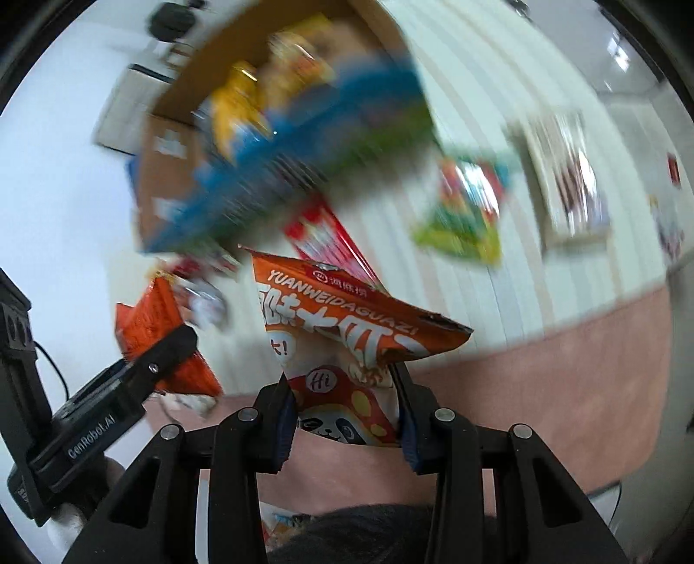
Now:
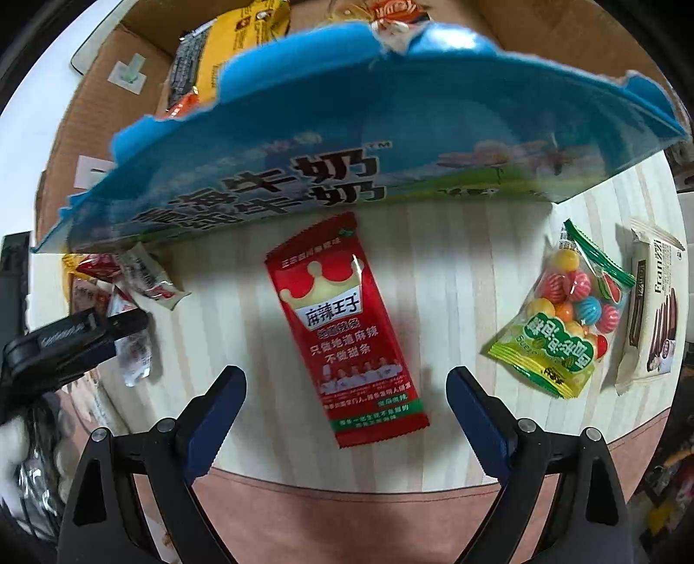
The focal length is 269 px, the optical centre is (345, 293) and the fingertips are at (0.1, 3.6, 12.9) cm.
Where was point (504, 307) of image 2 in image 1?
[419, 211]
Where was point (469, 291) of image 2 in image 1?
[394, 210]
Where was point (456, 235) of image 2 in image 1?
[377, 181]
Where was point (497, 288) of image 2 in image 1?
[411, 201]
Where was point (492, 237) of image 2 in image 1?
[399, 174]
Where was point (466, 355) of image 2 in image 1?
[404, 248]
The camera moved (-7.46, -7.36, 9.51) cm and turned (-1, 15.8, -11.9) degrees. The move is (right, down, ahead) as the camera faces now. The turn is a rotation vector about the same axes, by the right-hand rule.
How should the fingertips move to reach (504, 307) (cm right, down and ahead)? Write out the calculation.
Same point in image 1: (419, 211)
Lens distortion: too large to triangulate
Depth by eye ≈ 13.4 cm
Right of the camera ≈ 9.1 cm
Down from the camera ≈ 0.8 cm
Offset = (right, down, depth) - fingertips = (9.1, 0.8, 13.4) - (0.1, 3.6, 12.9) = (9.0, -2.8, 0.5) cm
Is that point where the fingertips would close? no
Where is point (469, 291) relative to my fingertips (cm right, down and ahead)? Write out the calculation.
Same point in image 1: (394, 210)
Lens distortion: small
With the camera's turn undone = (394, 210) rotated by (1, -15.8, 11.9) degrees = (336, 211)
Shift in x = 336 - 469 = -133 px
Pixels from centre = 336 - 345 = -9 px
Depth = (focal length * move right - pixels from centre * move ahead) / shift = (269 * (-7.46) - (-9) * 9.51) / (-133) = (-2006.74 - (-85.59)) / (-133) = -1921.15 / (-133) = 14.4 cm
Right of the camera ≈ 7.2 cm
Down from the camera ≈ -0.1 cm
Offset = (right, down, depth) - fingertips = (7.2, -0.1, 14.4) - (0.1, 3.6, 12.9) = (7.1, -3.7, 1.5) cm
Is that point where the fingertips would close? no
